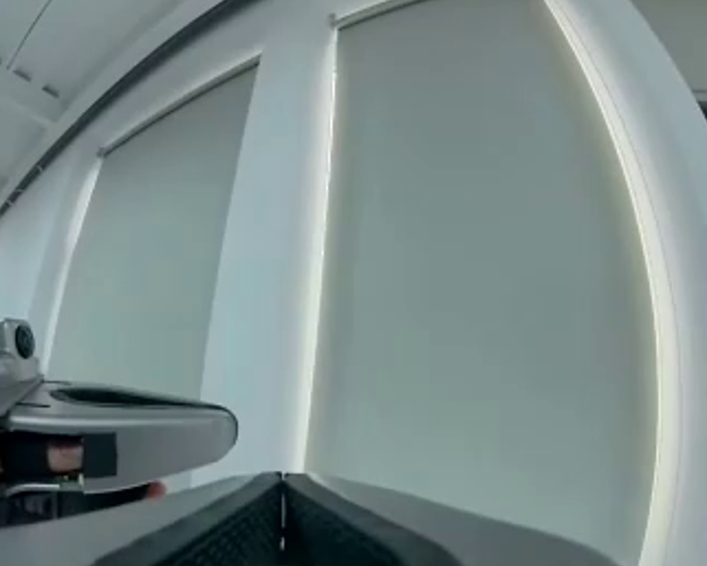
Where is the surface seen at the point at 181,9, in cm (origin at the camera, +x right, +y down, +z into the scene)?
(-70.8, -125.3, 115.2)

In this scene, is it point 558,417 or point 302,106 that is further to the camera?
point 302,106

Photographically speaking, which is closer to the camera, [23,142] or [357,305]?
[357,305]

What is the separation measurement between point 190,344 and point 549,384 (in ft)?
3.13

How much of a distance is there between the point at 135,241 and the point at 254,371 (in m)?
0.98

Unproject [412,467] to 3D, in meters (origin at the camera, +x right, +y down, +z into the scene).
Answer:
(0.134, 0.382, 0.649)

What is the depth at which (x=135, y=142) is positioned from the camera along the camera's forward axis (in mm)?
1527

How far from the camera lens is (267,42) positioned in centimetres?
106.5

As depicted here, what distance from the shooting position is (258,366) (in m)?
0.67

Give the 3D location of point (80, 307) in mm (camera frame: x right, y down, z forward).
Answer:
(-1320, 104, 1296)

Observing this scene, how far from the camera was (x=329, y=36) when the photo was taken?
107.1cm

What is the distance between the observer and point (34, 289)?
53.56 inches

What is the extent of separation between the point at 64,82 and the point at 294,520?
2.66 meters

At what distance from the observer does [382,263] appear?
2.681 ft

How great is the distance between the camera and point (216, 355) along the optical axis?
72.4 cm

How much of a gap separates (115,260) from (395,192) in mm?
1232

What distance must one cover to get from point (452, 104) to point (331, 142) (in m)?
0.36

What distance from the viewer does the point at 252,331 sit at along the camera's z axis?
710 mm

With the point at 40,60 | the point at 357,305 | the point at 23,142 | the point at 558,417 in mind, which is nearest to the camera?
the point at 558,417

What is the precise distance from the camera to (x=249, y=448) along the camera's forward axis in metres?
0.62

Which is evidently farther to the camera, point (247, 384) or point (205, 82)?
point (205, 82)

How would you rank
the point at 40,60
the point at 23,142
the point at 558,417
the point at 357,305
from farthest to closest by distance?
1. the point at 23,142
2. the point at 40,60
3. the point at 357,305
4. the point at 558,417

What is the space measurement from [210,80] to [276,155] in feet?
2.85
